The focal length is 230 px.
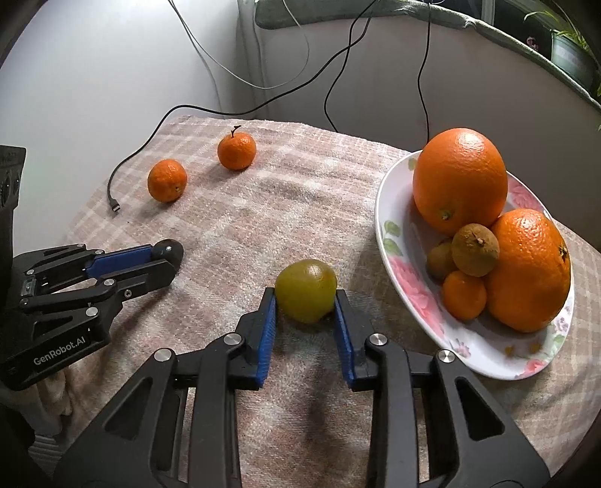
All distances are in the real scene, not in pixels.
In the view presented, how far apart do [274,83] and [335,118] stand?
0.173 metres

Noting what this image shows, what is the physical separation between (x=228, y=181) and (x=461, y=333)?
208 mm

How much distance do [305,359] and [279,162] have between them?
0.168 m

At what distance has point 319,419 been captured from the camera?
9.0 cm

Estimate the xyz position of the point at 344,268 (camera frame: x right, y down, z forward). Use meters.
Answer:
(0.026, 0.019, 0.142)

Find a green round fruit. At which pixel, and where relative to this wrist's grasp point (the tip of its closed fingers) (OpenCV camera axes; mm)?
(305, 291), offset (1, -12, -24)

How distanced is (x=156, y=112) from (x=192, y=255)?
0.316 meters

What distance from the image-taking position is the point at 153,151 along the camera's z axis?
256mm

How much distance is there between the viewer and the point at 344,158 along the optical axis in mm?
209

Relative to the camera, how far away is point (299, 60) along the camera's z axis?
0.392 m

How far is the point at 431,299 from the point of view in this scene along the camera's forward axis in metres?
0.102

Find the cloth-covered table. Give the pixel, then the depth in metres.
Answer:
(300, 195), 0.181 metres

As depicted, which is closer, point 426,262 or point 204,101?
point 426,262

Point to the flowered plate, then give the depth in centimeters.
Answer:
[379,217], 12.1 centimeters

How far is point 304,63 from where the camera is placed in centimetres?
39.4

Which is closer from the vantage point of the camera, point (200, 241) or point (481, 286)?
point (481, 286)

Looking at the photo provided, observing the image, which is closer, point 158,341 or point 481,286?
point 481,286

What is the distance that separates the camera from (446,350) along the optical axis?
0.218ft

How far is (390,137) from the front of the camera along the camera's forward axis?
1.496 feet

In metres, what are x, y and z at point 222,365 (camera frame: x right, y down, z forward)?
(-0.026, 0.041, 0.064)
